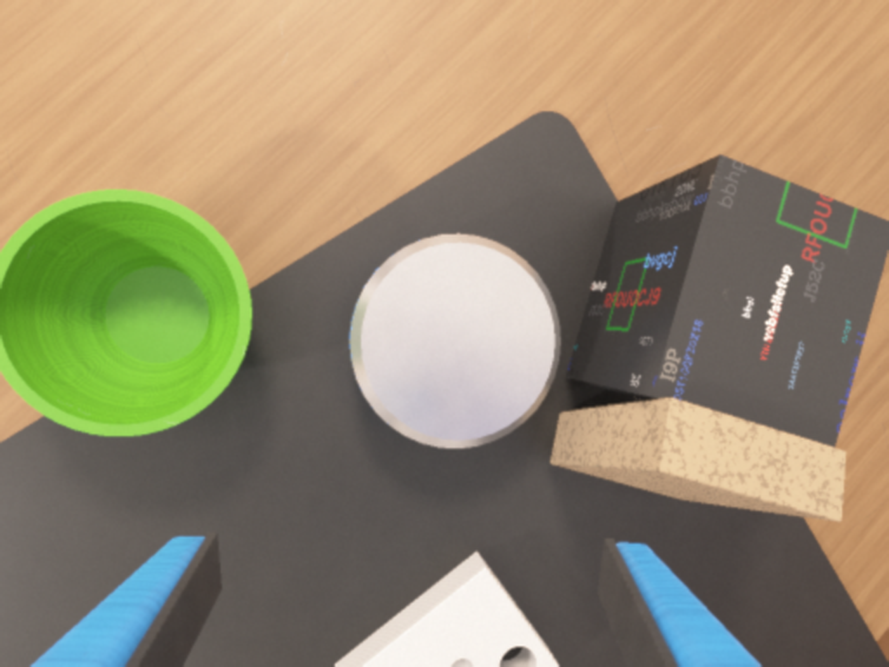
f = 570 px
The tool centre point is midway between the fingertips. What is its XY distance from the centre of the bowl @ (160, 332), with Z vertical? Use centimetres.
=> approx. 9.7 cm
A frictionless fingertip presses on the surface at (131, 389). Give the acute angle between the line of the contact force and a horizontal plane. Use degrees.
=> approx. 32 deg
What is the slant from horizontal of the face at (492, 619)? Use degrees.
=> approx. 0 deg
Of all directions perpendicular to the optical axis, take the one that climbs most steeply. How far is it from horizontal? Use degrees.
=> approx. 10 deg
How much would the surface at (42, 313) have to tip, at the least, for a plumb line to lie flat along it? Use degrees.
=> approx. 27 deg
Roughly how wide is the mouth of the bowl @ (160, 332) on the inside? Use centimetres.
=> approx. 7.7 cm
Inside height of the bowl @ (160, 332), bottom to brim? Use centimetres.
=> approx. 3.7 cm
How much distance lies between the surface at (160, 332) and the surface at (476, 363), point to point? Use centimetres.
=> approx. 13.0 cm
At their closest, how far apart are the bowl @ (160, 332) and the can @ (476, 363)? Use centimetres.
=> approx. 3.6 cm
